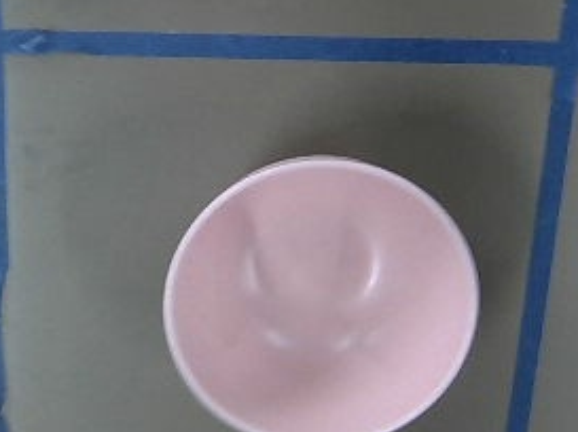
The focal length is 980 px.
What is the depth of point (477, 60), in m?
0.399
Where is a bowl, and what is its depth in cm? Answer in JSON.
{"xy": [322, 289], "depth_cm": 42.7}
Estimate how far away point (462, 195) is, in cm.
41.8
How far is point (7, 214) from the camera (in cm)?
42.8
